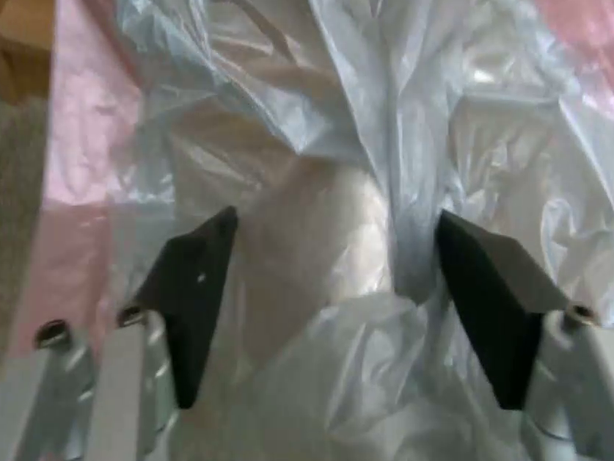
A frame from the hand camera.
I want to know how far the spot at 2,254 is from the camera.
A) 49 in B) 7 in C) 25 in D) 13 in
D)
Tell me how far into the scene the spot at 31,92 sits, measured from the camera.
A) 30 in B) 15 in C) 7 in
B)
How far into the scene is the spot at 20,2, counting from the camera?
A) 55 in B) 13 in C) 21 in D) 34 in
B)
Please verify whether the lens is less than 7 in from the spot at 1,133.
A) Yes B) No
B)
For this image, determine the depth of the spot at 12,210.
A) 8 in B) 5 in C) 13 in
C)
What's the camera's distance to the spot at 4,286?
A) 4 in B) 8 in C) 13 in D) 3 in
C)
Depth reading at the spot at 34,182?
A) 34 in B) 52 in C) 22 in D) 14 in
D)
